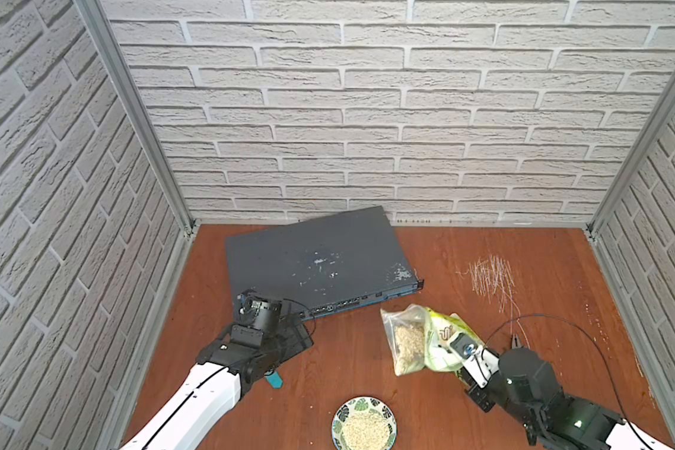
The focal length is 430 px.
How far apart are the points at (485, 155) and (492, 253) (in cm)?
26.3
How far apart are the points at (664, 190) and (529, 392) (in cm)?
69.7
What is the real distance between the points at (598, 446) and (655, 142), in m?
0.81
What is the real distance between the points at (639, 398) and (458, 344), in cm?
52.5
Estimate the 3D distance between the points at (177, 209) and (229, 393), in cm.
78.9
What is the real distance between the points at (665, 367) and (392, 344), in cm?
68.3
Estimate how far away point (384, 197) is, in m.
1.21
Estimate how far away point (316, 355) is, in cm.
97.6
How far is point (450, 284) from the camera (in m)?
1.10
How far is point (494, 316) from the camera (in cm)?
104.6
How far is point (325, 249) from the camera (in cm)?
112.0
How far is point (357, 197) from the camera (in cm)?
120.5
